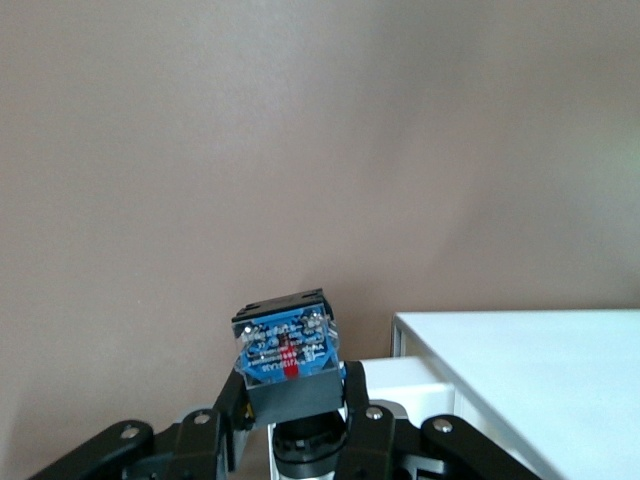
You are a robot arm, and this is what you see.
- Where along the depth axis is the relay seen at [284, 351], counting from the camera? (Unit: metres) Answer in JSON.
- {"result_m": 0.128}
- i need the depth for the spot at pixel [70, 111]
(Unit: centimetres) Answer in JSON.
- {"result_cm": 36.6}
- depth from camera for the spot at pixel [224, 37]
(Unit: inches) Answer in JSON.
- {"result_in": 14.8}
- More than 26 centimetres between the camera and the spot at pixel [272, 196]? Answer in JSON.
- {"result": true}
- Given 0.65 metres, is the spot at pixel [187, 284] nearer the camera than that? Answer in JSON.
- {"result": true}
